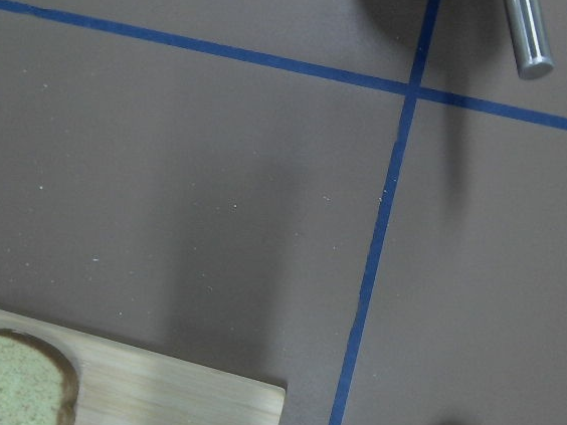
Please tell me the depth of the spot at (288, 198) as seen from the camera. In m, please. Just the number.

0.400

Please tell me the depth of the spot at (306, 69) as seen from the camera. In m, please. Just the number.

0.404

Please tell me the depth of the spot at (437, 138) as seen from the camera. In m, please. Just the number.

0.391

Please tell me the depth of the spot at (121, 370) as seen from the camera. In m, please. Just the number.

0.389

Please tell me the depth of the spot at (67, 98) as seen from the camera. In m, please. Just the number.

0.422

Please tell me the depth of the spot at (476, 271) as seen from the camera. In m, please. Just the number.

0.383

